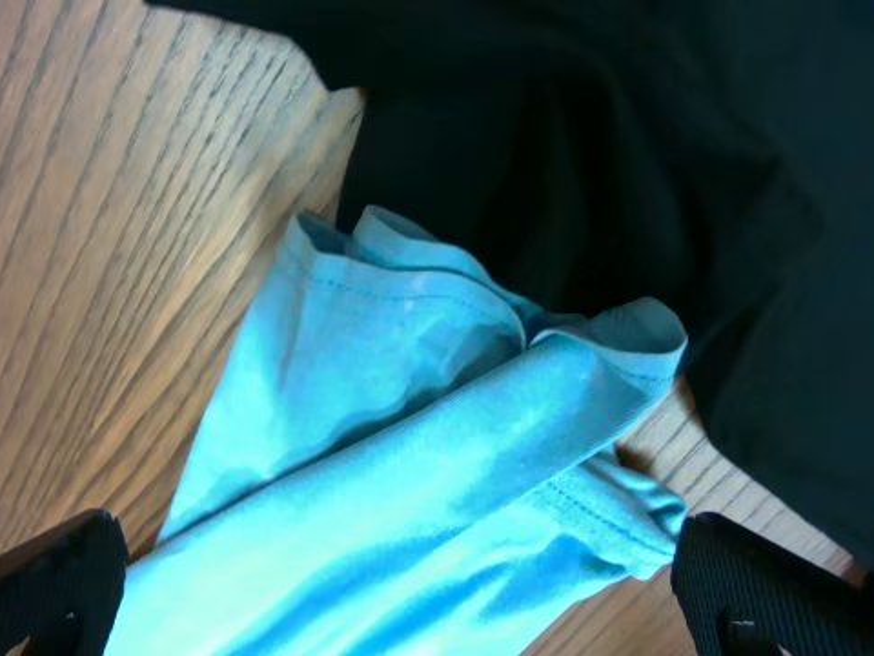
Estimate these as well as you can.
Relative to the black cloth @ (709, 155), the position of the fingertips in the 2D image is lower.
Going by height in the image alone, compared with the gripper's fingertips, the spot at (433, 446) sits higher.
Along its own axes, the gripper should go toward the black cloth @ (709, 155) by 83 mm right and 47 mm up.
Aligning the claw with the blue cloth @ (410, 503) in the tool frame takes 4 mm right and 74 mm down.
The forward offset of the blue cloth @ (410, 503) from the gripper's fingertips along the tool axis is 93 mm.
